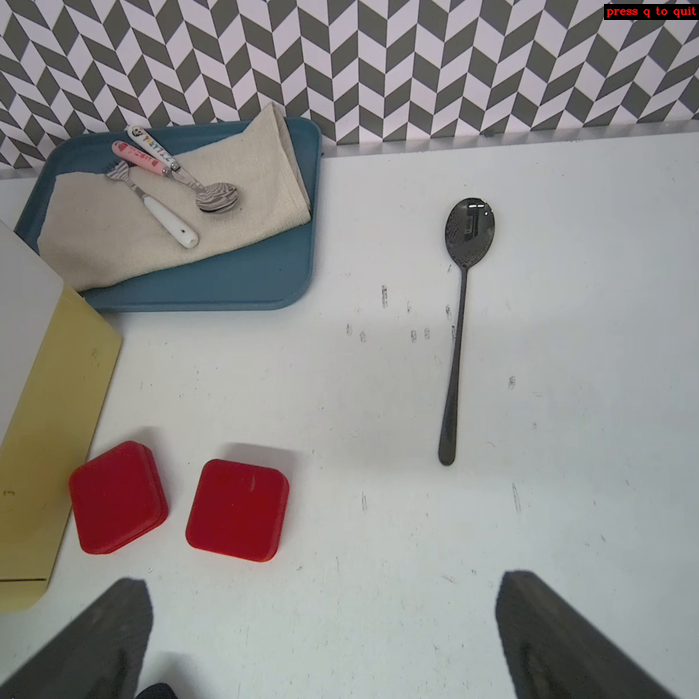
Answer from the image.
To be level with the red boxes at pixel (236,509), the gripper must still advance 13.1 centimeters.
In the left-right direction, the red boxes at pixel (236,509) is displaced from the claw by 4.7 centimeters left.
